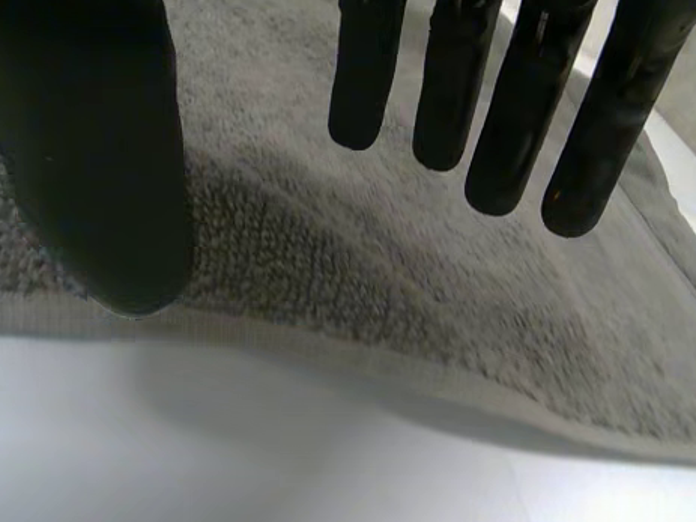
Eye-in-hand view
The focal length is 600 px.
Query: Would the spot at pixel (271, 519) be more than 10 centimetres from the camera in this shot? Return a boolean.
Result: true
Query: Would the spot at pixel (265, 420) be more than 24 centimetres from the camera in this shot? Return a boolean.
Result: false
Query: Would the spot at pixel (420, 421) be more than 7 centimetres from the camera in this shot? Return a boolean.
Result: true
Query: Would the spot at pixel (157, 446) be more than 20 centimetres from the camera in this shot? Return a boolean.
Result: false
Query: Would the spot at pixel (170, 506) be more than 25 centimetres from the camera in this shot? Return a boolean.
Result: false
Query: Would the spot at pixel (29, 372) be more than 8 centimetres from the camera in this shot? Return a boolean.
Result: true
